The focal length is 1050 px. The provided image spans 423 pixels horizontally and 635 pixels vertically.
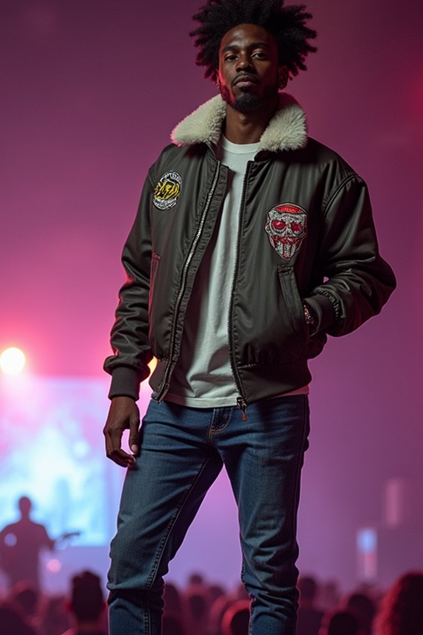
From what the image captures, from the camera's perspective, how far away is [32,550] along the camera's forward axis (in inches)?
360

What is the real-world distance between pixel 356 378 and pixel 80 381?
3516mm

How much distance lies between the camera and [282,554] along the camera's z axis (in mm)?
2084

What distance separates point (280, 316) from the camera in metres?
2.08

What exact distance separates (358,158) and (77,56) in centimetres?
247

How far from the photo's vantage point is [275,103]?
2.32 m

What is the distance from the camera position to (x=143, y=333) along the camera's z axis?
232cm

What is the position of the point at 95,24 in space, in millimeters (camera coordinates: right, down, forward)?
(-789, -1980, 7213)

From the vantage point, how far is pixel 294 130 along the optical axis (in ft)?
7.27

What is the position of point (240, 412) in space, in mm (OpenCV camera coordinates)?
(58, 193, 2130)

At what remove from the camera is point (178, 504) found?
7.00 feet

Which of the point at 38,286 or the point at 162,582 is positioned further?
the point at 38,286

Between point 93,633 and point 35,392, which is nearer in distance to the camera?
point 93,633

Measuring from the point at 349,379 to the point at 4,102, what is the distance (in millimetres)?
6839

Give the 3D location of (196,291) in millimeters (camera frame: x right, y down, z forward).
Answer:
(-30, -54, 2201)

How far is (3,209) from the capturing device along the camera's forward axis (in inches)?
345

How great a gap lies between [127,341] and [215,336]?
0.24 m

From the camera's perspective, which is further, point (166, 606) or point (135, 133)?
point (135, 133)

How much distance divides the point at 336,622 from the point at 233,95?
2459 millimetres

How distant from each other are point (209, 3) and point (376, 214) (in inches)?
279

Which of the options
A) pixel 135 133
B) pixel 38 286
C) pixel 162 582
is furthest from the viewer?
pixel 38 286

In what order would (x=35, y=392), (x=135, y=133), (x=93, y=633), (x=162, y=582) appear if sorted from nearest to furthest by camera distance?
(x=162, y=582) < (x=93, y=633) < (x=135, y=133) < (x=35, y=392)

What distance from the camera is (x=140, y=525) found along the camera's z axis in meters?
2.09
